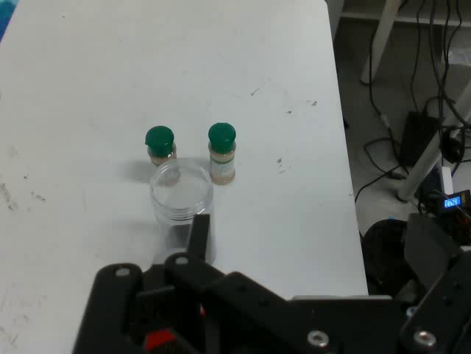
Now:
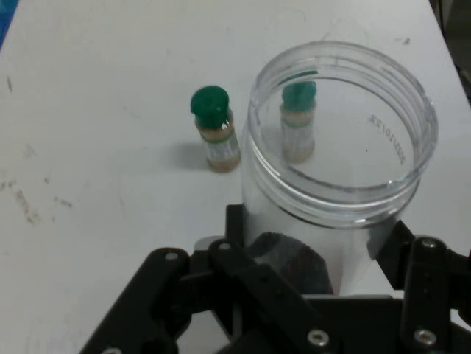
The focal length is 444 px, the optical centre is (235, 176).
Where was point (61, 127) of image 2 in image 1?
[40, 136]
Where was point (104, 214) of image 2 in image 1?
[70, 209]
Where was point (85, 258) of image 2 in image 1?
[53, 241]
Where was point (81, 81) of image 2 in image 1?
[60, 99]
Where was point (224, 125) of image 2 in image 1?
[169, 155]
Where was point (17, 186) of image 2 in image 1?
[1, 179]
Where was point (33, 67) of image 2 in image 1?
[20, 82]
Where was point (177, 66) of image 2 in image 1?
[140, 98]
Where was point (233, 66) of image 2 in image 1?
[184, 104]
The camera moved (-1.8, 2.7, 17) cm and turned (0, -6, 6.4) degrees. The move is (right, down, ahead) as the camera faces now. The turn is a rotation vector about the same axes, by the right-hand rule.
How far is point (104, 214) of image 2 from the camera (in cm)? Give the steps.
Match in image 1: (70, 209)
Lens distortion: small
Corrected for the turn = (70, 209) rotated by (0, 6, -6.4) degrees = (126, 223)
Parallax in x = 126 - 104 = 22 px
Pixels from centre = 126 - 235 = -109 px
Depth = (focal length * move right - pixels from centre * move ahead) / parallax = (444 * (-1.8) - (-109) * 17) / 22 = (-799.2 - (-1853)) / 22 = 1053.8 / 22 = 47.9 cm
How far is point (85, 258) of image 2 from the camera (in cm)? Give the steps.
Match in image 1: (53, 241)
Lens distortion: small
Corrected for the turn = (53, 241) rotated by (0, 6, -6.4) degrees = (113, 255)
Parallax in x = 113 - 85 = 28 px
Pixels from centre = 113 - 235 = -122 px
Depth = (focal length * move right - pixels from centre * move ahead) / parallax = (444 * (-1.8) - (-122) * 17) / 28 = (-799.2 - (-2074)) / 28 = 1274.8 / 28 = 45.5 cm
